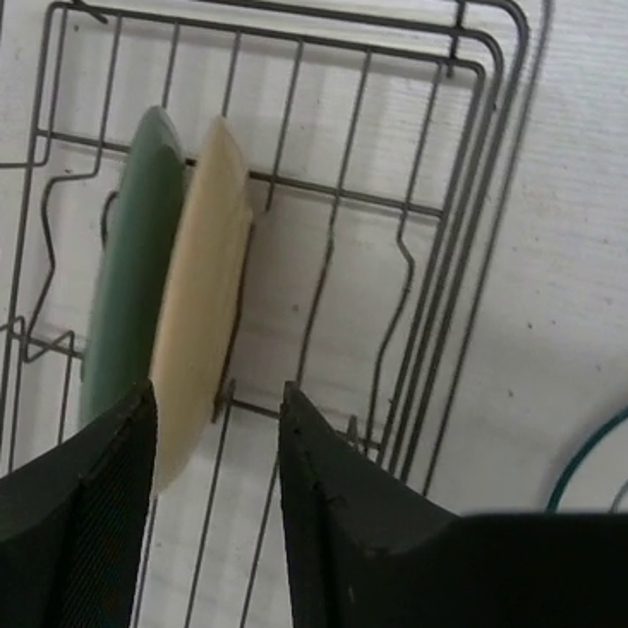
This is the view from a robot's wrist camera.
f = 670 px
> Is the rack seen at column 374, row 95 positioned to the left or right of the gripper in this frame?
Right, as far as I can tell.
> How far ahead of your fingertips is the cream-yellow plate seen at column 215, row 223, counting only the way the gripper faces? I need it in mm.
The cream-yellow plate seen at column 215, row 223 is 81 millimeters ahead.
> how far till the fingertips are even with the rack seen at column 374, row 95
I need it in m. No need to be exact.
It's 0.19 meters.
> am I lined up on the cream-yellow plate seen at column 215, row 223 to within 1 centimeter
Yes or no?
No
